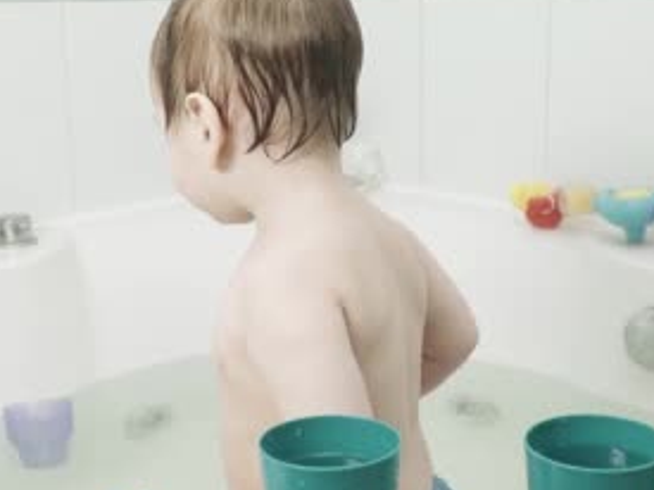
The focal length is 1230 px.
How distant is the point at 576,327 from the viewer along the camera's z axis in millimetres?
1704

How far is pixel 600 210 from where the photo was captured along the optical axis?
1.74 m

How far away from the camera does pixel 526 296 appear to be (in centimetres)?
176

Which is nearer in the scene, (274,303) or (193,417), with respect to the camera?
(274,303)

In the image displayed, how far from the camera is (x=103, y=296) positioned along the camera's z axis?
1834mm

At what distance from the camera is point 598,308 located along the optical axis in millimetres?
1689

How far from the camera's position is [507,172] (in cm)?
197

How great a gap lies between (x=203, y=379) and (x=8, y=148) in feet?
1.47

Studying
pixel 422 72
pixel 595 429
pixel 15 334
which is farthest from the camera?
pixel 422 72

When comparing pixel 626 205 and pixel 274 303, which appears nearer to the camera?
pixel 274 303

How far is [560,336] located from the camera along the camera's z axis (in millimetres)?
1720

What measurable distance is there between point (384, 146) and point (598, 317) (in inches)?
24.2

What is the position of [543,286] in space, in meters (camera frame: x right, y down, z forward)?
(0.31, 0.06, 1.75)

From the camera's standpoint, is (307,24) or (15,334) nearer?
(307,24)

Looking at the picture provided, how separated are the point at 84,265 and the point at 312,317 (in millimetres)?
1029

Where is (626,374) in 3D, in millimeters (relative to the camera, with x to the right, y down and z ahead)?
(404, 175, 1647)

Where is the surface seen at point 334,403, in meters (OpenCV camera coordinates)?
(0.00, 0.11, 0.82)

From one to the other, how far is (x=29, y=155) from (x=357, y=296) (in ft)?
3.57

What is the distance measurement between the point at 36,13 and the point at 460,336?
1.03 meters

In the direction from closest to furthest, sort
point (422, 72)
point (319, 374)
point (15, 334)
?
1. point (319, 374)
2. point (15, 334)
3. point (422, 72)

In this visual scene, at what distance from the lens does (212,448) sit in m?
1.71

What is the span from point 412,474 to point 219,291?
989 millimetres

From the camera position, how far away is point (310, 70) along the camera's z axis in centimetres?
91
